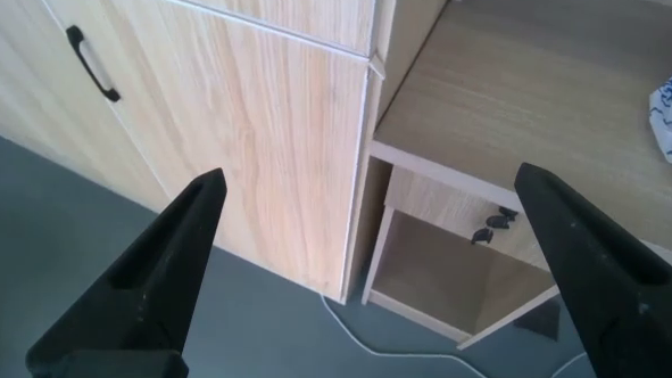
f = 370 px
Prompt: the depth at the cabinet at pixel <278, 131>? Roughly is fine.
Response: 0.44m.

Prompt: depth from camera for the floor at pixel <22, 211>
Roughly is fine.
Response: 1.18m.

Prompt: Using depth, how far is the spot at <638, 60> from the floor at pixel <22, 211>? Roughly is fine.
Response: 1.57m.

